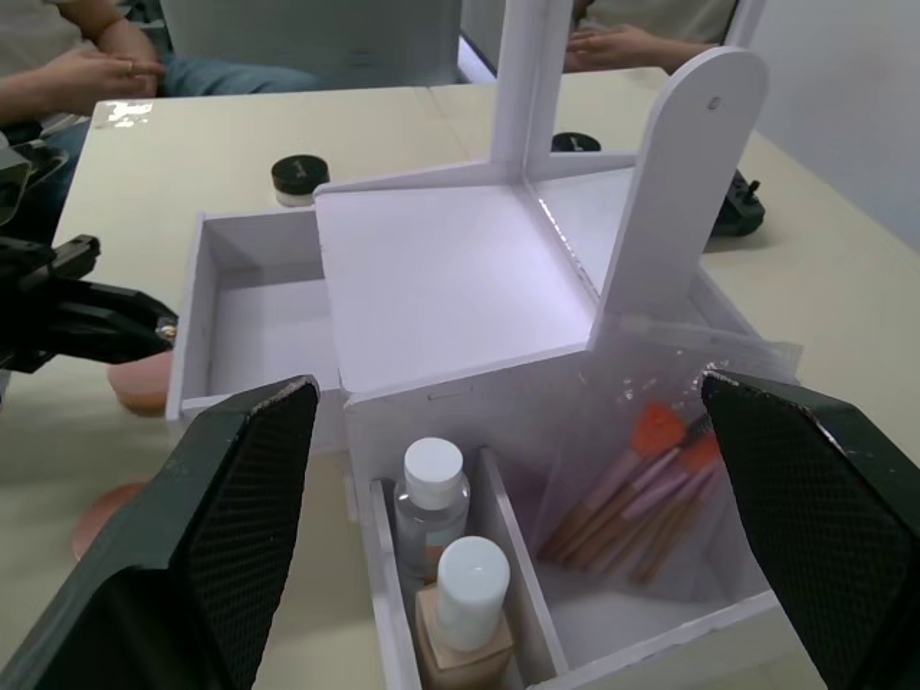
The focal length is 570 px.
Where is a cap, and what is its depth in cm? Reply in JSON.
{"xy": [475, 574], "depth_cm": 18.3}
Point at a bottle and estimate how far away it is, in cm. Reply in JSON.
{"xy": [433, 495], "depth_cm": 21.5}
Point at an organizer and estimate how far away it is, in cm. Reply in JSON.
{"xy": [452, 298], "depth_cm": 27.4}
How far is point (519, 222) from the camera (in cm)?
32.3
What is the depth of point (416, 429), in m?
0.247
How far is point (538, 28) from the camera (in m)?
0.287
